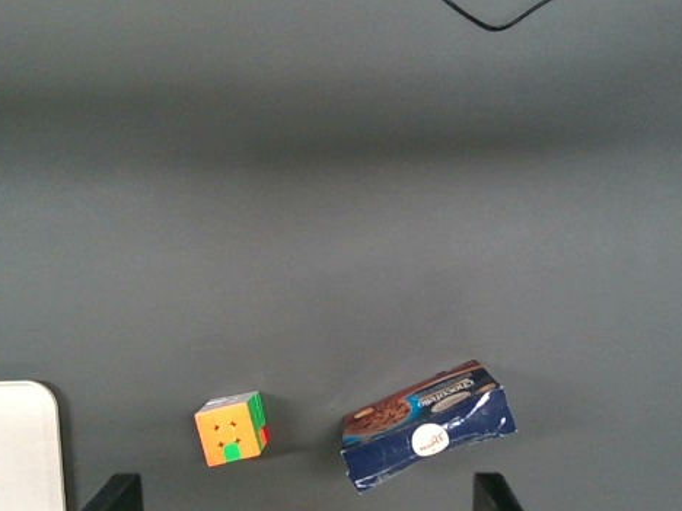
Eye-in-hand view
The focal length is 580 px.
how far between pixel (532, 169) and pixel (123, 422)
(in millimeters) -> 518 millimeters.
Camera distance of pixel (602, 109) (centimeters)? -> 61.1 centimeters.
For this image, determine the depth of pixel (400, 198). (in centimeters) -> 61.8 centimeters.
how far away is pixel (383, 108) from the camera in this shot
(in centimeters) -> 61.8 centimeters.
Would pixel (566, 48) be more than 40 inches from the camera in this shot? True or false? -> False.
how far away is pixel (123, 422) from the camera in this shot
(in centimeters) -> 62.6 centimeters.
